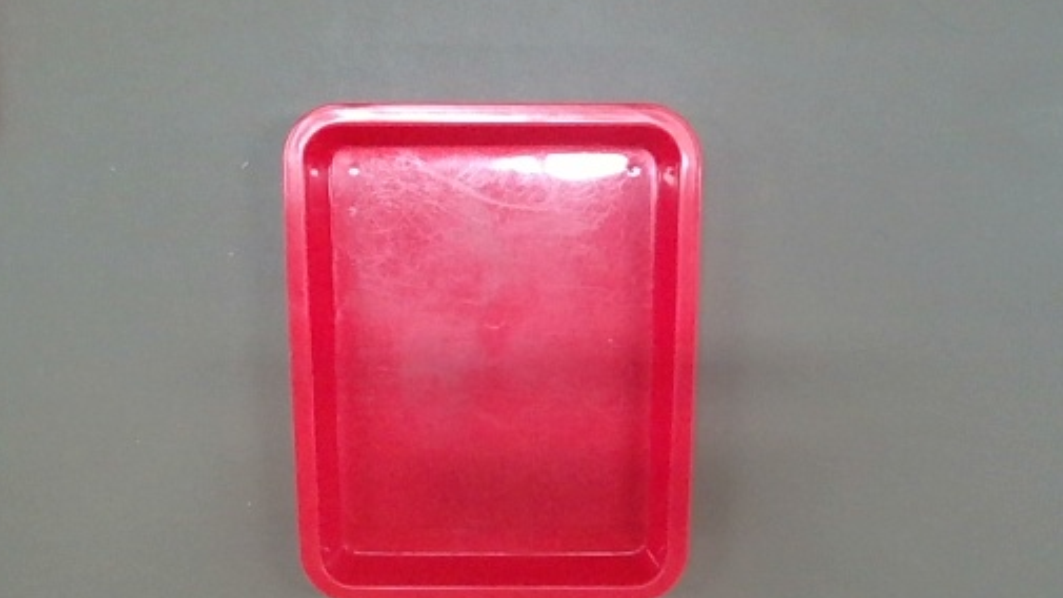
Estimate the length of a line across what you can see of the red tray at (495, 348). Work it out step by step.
Real span ≈ 26.2 cm
Opposite edges: (291, 354), (693, 354)
Span in pixels = 693 − 291 = 402 px
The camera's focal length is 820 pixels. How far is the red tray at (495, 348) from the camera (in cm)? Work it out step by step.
Depth = focal length × real span ÷ span in pixels = 820 × 26.2 ÷ 402 = 53.4 cm
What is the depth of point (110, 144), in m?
0.538
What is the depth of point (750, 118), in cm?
53.6
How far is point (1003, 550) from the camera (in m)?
0.583
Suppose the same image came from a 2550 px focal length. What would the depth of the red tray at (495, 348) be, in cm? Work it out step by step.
Depth = focal length × real span ÷ span in pixels = 2550 × 26.2 ÷ 402 = 166.2 cm
